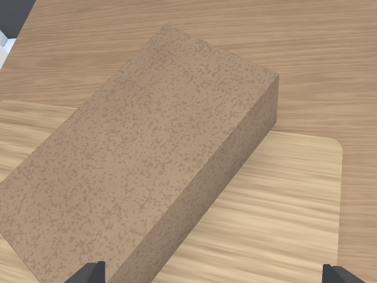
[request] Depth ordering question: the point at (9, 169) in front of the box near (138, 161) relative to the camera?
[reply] No.
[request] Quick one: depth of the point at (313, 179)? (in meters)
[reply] 0.325 meters.
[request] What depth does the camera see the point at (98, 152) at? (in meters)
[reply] 0.291 meters.
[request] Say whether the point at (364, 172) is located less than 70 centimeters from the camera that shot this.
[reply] Yes.
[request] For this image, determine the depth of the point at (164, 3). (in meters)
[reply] 0.514 meters.
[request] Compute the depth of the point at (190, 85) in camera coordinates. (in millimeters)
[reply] 309 millimeters.
